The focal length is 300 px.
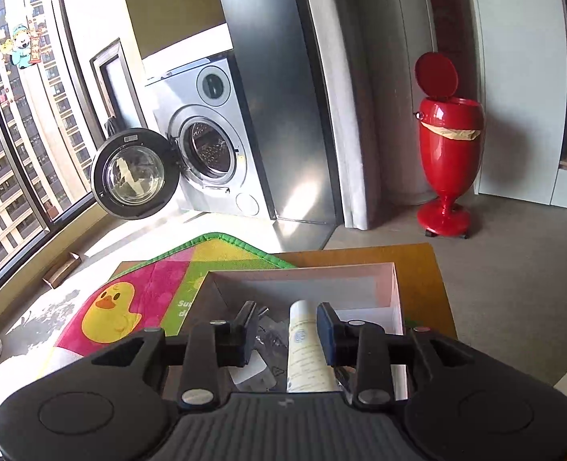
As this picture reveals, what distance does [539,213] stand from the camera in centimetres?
108.6

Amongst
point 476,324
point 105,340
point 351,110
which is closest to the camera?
point 105,340

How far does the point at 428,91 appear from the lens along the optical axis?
3.159 ft

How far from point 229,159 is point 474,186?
50.12 inches

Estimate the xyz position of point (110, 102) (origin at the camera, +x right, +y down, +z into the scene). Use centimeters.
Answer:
(-117.3, -87.2, 164.3)

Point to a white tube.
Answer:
(302, 353)

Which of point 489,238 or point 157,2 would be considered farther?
point 157,2

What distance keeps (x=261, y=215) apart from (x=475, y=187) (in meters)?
1.130

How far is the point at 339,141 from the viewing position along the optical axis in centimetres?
107.8

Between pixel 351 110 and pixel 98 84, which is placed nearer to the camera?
pixel 351 110

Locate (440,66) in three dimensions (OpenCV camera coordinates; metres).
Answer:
(0.607, -0.644, 0.916)

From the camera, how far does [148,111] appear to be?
59.23 inches

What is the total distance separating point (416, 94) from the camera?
1034 mm

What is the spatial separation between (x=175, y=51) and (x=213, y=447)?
1.518 meters

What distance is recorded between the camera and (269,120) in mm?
1153

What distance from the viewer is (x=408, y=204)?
53.10 inches

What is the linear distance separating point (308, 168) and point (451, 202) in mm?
616

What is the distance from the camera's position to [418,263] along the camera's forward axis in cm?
35.8
